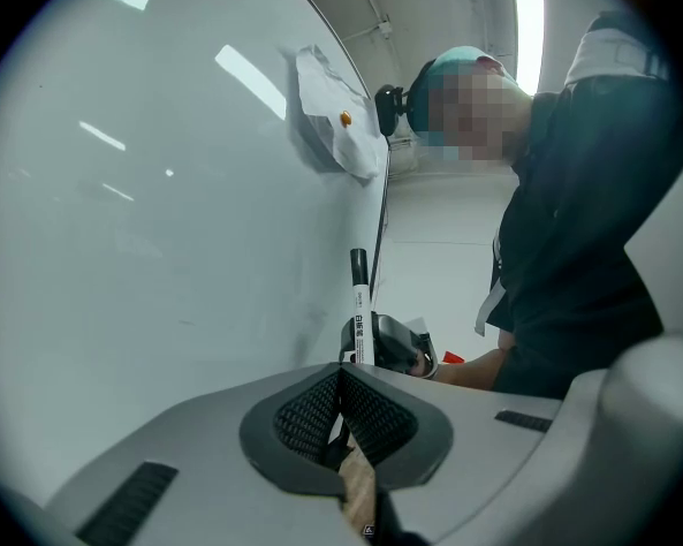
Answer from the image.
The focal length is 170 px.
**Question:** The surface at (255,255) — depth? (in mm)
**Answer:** Around 156 mm

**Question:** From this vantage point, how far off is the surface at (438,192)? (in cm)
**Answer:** Around 189 cm

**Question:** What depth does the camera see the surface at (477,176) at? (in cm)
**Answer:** Around 171 cm

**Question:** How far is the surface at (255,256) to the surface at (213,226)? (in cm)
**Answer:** Around 5 cm

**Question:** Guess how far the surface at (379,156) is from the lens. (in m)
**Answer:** Around 0.42 m

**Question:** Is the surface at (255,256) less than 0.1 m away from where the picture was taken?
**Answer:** No

